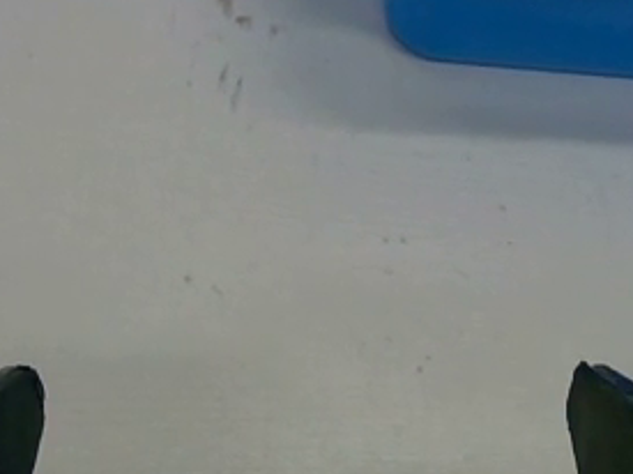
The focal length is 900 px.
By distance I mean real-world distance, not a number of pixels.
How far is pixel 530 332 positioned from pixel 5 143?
9.26 inches

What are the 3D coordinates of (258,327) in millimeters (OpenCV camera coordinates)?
(-23, 37, 365)

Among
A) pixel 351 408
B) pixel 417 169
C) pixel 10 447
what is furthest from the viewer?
pixel 417 169

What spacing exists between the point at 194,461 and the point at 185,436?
0.010 metres

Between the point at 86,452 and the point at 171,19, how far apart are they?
0.648ft

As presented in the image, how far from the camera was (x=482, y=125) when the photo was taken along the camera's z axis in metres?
0.425

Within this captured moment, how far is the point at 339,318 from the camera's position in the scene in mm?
372

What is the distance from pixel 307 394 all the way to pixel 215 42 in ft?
0.552

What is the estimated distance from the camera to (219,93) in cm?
40.5

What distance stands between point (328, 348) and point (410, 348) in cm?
3.5

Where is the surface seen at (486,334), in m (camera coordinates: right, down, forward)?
(0.073, 0.042, 0.382)

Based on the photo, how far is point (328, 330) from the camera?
36.9 centimetres

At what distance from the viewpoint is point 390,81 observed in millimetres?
425

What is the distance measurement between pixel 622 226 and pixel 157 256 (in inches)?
8.48

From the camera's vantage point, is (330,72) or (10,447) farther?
(330,72)

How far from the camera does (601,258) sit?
1.340ft

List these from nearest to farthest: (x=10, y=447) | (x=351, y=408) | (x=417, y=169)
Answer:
(x=10, y=447) < (x=351, y=408) < (x=417, y=169)

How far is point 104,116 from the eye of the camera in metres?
0.390

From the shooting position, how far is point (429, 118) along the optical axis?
421 millimetres

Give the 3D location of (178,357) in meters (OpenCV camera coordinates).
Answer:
(-0.053, 0.047, 0.354)

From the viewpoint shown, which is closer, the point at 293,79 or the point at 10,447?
the point at 10,447

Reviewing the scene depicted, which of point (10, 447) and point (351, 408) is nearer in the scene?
point (10, 447)

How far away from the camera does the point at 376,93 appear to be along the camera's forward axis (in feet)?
1.381
